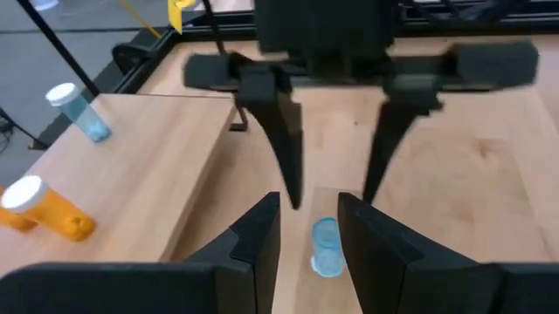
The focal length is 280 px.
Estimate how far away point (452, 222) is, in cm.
24.1
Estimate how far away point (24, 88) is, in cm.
219.4
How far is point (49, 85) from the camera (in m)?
2.168
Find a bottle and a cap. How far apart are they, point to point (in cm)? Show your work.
Bottle: pixel (65, 97), depth ≈ 26.1 cm
Cap: pixel (24, 194), depth ≈ 18.7 cm
Difference in the image plane ≈ 8.7 cm
Depth difference = 26.1 - 18.7 = 7.4 cm
Total distance = √(difference in the image plane² + depth difference²) = √(8.7² + 7.4²) = 11.4 cm
